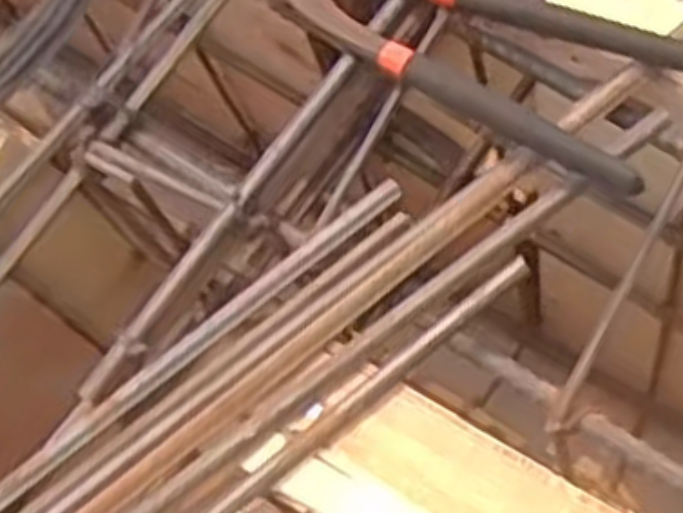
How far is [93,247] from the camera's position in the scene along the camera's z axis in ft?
2.365

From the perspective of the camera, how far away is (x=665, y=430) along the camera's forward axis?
99.0cm

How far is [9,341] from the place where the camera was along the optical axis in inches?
28.34

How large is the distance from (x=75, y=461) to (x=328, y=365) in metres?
0.107

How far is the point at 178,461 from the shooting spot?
1.696 feet

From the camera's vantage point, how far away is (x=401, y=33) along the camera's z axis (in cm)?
57.7

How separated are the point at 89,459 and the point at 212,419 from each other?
0.166 ft

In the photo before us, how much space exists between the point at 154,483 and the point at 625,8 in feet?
0.989

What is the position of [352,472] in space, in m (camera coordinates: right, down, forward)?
(0.005, 0.089, 0.507)

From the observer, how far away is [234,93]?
1.002 metres

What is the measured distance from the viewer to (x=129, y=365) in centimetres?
53.5

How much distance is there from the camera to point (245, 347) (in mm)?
527

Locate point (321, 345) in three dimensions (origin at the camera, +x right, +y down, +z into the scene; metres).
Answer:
(-0.007, 0.038, 0.526)

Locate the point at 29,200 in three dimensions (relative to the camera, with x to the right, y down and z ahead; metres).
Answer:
(-0.145, -0.026, 0.624)

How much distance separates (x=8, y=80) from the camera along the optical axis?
1.926 feet
